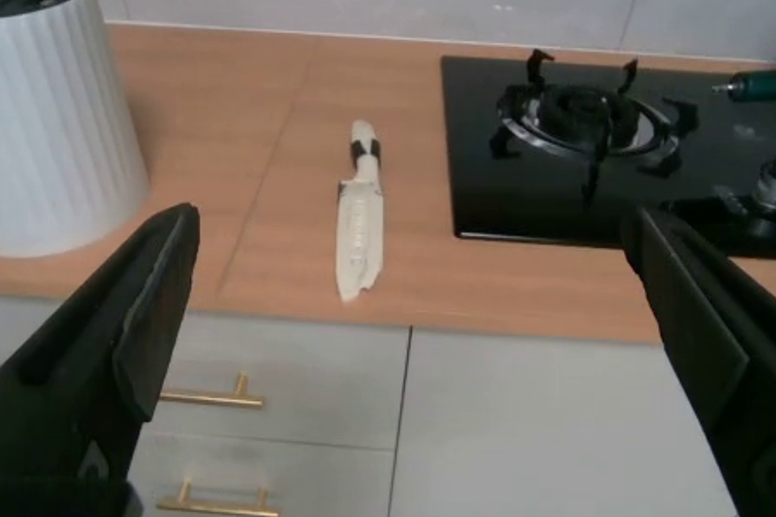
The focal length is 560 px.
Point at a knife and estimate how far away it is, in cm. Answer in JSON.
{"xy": [361, 190], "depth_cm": 53.3}
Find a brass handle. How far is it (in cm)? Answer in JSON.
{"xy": [180, 502], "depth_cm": 70.0}
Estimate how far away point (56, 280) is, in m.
0.447
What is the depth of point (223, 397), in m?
0.522
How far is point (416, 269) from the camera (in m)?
0.474
